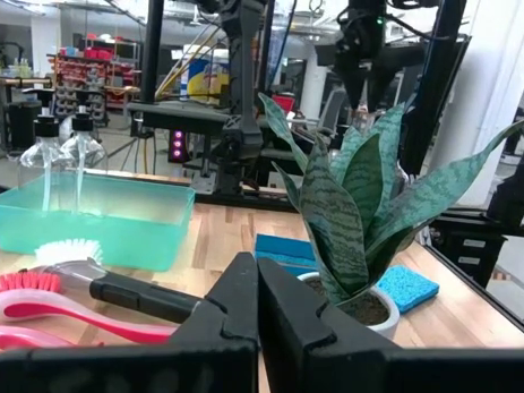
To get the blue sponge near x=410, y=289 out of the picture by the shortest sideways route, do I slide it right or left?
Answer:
Right
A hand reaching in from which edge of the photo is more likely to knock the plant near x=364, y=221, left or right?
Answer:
Right
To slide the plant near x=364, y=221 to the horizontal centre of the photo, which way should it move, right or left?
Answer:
Left
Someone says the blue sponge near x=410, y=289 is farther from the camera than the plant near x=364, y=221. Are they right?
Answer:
Yes
